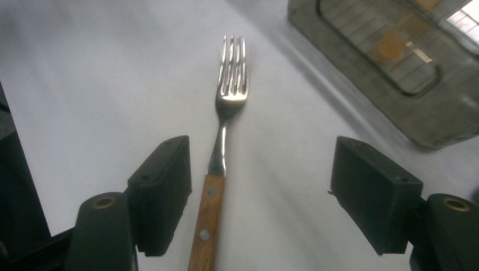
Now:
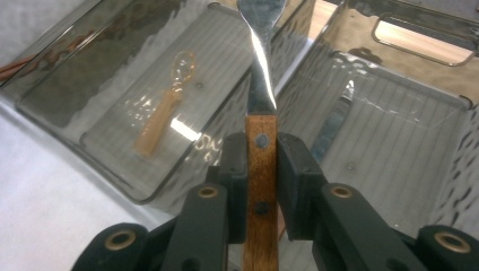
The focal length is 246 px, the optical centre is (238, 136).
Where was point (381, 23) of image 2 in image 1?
out of view
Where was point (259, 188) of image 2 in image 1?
moved
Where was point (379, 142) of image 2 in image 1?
out of view
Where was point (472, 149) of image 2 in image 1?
out of view
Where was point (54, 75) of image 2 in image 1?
out of view
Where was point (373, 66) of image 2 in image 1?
out of view
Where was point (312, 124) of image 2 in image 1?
out of view
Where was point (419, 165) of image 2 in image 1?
out of view
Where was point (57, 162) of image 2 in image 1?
[254, 34]
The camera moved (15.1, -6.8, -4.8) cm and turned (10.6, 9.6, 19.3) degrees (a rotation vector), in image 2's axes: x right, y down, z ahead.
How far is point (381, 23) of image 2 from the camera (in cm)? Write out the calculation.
Match in image 1: out of view, so can't triangulate
Depth ≈ 24.4 cm
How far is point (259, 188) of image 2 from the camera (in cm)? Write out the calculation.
Match in image 1: it moved, so can't triangulate
Depth ≈ 8.7 cm
